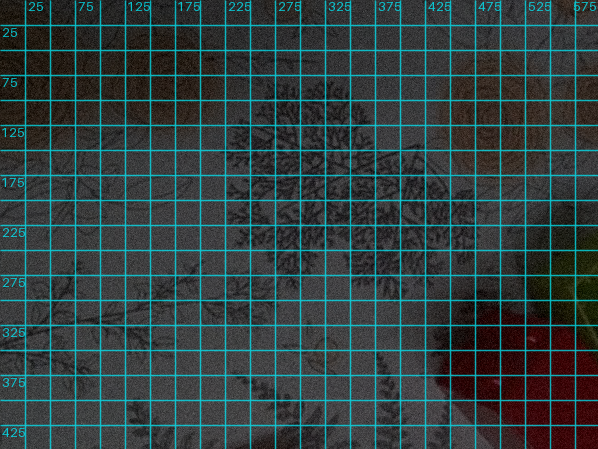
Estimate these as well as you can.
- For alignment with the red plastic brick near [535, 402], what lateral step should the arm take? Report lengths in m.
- Right: 0.070 m
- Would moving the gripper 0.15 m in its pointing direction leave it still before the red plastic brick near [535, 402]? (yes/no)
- No
